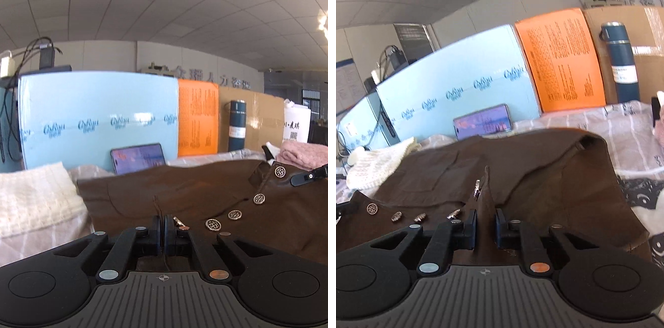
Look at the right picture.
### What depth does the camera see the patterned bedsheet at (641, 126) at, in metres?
From the viewpoint of this photo, the patterned bedsheet at (641, 126) is 0.278 meters away.

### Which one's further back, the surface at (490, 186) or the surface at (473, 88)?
Of the surface at (490, 186) and the surface at (473, 88), the more remote from the camera is the surface at (473, 88).

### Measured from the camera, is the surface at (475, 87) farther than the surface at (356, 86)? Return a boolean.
False

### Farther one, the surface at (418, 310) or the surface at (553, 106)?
Between the surface at (418, 310) and the surface at (553, 106), the one lying at greater depth is the surface at (553, 106).

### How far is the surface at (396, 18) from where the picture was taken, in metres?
The z-distance from the camera to the surface at (396, 18) is 2.362 meters.

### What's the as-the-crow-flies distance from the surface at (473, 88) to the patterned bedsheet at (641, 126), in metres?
The segment joining the surface at (473, 88) and the patterned bedsheet at (641, 126) has a length of 0.431 meters.

